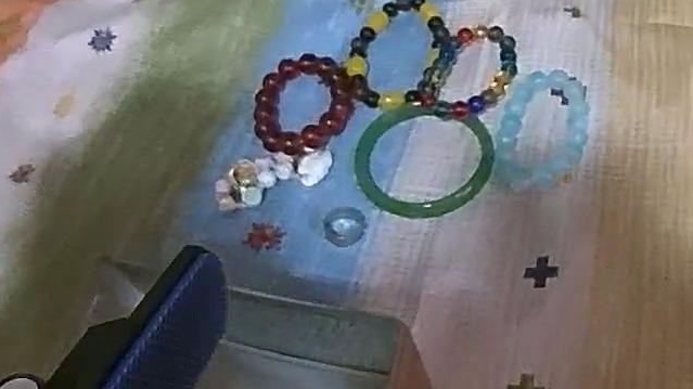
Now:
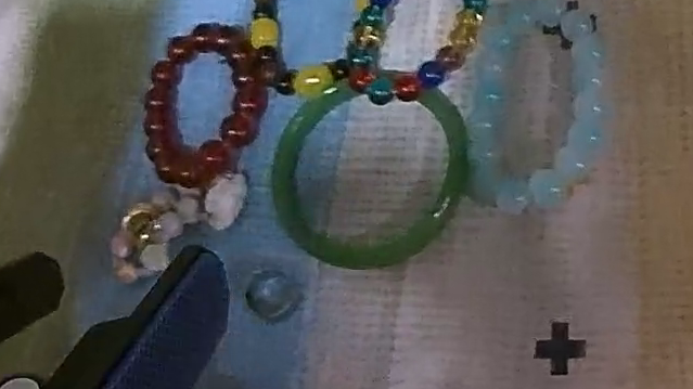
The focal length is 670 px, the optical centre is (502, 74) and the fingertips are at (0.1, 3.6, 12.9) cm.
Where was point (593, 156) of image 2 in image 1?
[575, 167]
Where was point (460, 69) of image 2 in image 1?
[493, 106]
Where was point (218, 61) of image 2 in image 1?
[317, 80]
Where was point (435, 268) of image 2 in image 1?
[462, 221]
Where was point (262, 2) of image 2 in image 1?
[357, 47]
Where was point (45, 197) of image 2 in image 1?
[153, 150]
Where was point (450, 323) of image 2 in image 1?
[468, 254]
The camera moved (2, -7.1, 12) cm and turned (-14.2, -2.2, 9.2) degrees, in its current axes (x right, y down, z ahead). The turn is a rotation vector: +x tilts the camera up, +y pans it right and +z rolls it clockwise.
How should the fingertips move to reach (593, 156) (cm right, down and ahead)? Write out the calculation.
Same point in image 1: (575, 167)
Lens distortion: small
Corrected for the turn = (575, 167) rotated by (14.2, 2.2, -9.2) degrees = (602, -14)
Disparity in y = -14 - 156 = -170 px
Pixels from centre = -14 - 74 = -88 px
Depth = (focal length · move down - pixels from centre · move ahead) / disparity = (670 · (-7.1) - (-88) · 12) / (-170) = (-4757 - (-1056)) / (-170) = -3701 / (-170) = 21.8 cm
Right of the camera = (x - centre x) · depth / focal length = (593 - 502) · 21.8 / 670 = 3.0 cm
Down from the camera = (y - centre y) · depth / focal length = (156 - 74) · 21.8 / 670 = 2.7 cm
From the fingertips = (right, down, depth) - fingertips = (3.0, 2.7, 21.8) - (0.1, 3.6, 12.9) = (2.9, -0.9, 8.9) cm
Would the fingertips close on that exact spot? no
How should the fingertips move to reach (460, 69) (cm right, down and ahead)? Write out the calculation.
Same point in image 1: (493, 106)
Lens distortion: small
Corrected for the turn = (493, 106) rotated by (14.2, 2.2, -9.2) degrees = (511, -62)
Disparity in y = -62 - 69 = -131 px
Pixels from centre = -62 - 74 = -136 px
Depth = (focal length · move down - pixels from centre · move ahead) / disparity = (670 · (-7.1) - (-136) · 12) / (-131) = (-4757 - (-1632)) / (-131) = -3125 / (-131) = 23.9 cm
Right of the camera = (x - centre x) · depth / focal length = (460 - 502) · 23.9 / 670 = -1.5 cm
Down from the camera = (y - centre y) · depth / focal length = (69 - 74) · 23.9 / 670 = -0.2 cm
From the fingertips = (right, down, depth) - fingertips = (-1.5, -0.2, 23.9) - (0.1, 3.6, 12.9) = (-1.6, -3.8, 11.0) cm
Would the fingertips close on that exact spot? no
